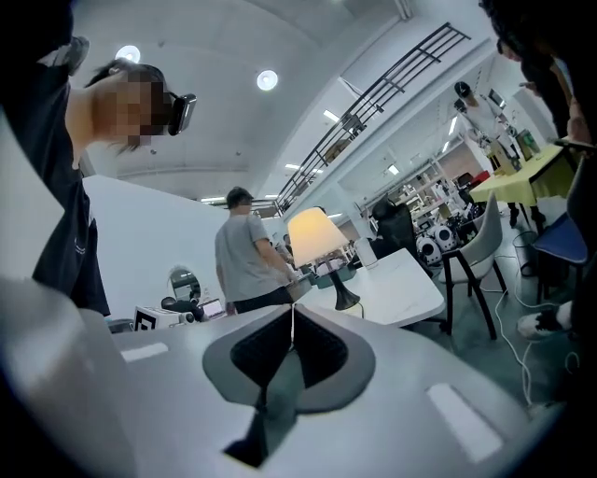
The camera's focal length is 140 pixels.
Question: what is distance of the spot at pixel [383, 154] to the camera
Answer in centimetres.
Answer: 294.3cm

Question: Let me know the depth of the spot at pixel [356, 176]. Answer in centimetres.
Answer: 344.2cm

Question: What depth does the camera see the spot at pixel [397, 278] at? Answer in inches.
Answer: 16.4in

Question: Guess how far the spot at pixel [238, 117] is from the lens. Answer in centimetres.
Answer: 349.4cm

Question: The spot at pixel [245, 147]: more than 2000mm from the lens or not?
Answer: yep

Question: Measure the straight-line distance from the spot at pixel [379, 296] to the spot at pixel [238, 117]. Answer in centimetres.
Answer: 543.5cm

